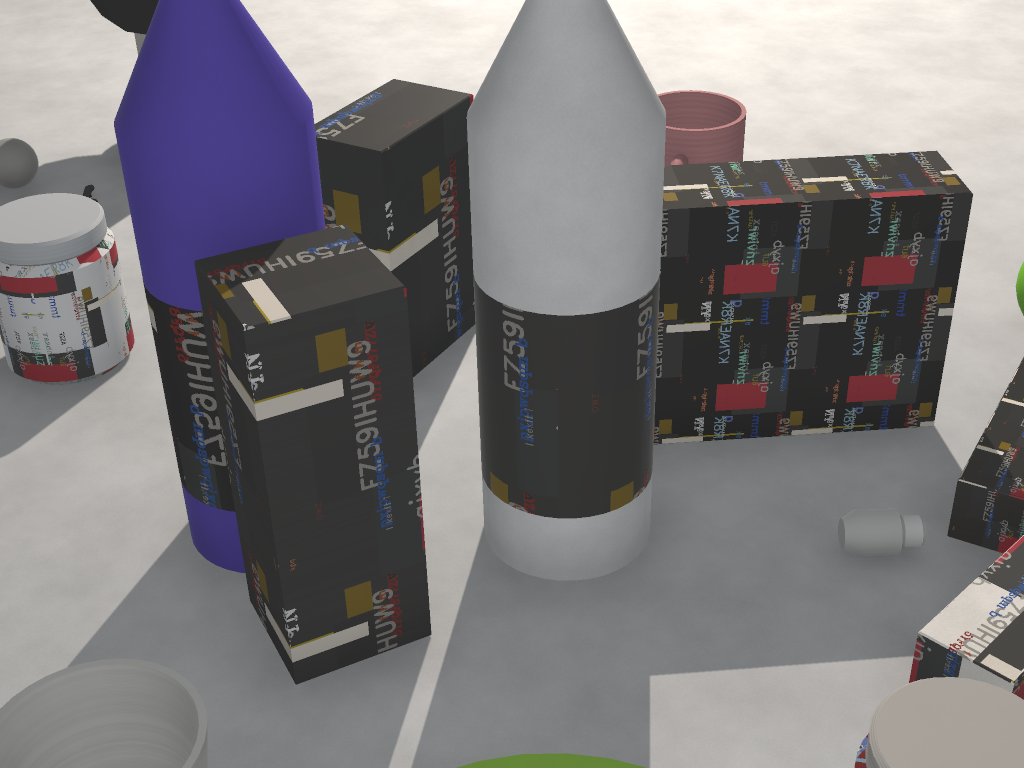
How far does the spot at pixel (317, 108) lie from the point of view of this shot?
(a) 141.0 in
(b) 49.2 in
(c) 238.6 in
(d) 83.3 in
Answer: b
How far does the camera sit from the box at (806, 294)?
(a) 181.4 in
(b) 54.5 in
(c) 29.9 in
(d) 99.4 in
Answer: c
Checking: how far is the jar at (61, 290) from my camera right now?
(a) 32.9 in
(b) 17.0 in
(c) 8.8 in
(d) 63.6 in
Answer: a
Report the depth value at the ball at (17, 163).
(a) 23.1 in
(b) 43.2 in
(c) 151.5 in
(d) 80.9 in
Answer: b
What depth does the camera see the spot at pixel (788, 143) at?
(a) 332.1 in
(b) 88.6 in
(c) 45.7 in
(d) 171.5 in
Answer: c
